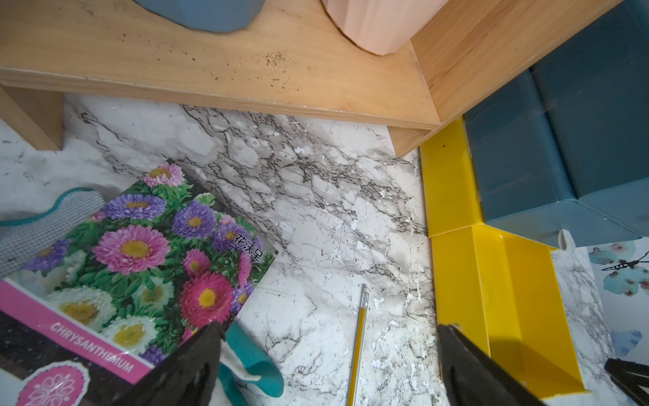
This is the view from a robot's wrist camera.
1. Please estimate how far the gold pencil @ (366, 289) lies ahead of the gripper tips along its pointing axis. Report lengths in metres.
0.117 m
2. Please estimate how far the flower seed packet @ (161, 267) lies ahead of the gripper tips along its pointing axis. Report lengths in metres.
0.057 m
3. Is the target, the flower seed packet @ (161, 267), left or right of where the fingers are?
Left
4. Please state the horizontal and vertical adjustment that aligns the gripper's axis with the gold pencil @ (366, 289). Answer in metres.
0.041 m to the right, 0.095 m down
